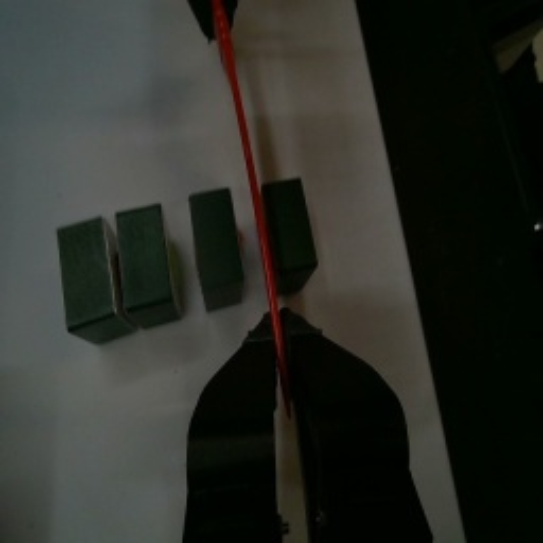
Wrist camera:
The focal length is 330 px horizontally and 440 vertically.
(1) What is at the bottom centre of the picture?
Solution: It is a black gripper with two jaws.
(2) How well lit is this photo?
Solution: Dim and rather dark
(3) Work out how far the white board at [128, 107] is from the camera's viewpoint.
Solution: 17.5 centimeters
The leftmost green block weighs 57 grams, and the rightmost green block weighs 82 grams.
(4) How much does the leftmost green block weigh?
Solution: The leftmost green block weighs 57 grams.
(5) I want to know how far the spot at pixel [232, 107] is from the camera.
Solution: 18.1 centimeters
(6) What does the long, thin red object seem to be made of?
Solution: It seems to be made of plastic.
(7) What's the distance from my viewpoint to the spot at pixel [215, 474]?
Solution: 7.1 centimeters
